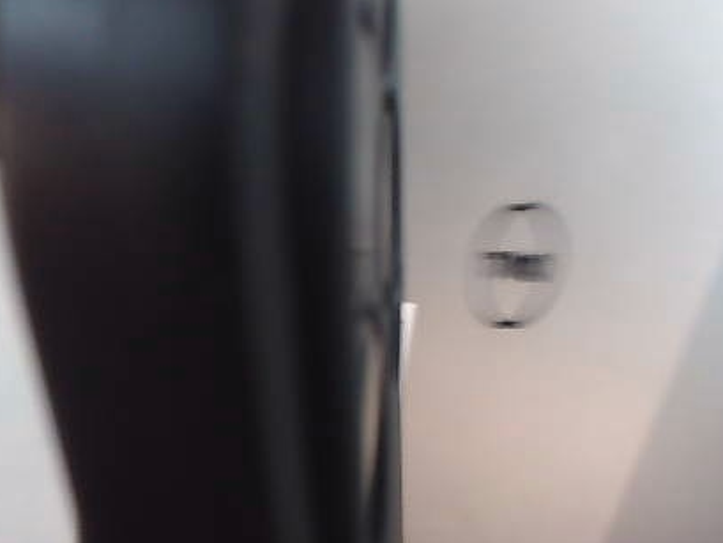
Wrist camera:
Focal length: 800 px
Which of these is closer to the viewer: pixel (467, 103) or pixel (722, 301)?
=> pixel (722, 301)
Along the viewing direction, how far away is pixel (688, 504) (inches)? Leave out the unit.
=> 7.1
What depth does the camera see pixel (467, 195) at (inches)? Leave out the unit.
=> 11.3
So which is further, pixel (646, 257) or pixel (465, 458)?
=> pixel (465, 458)
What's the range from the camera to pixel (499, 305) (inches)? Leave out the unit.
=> 10.3
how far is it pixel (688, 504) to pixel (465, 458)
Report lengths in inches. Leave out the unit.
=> 3.7
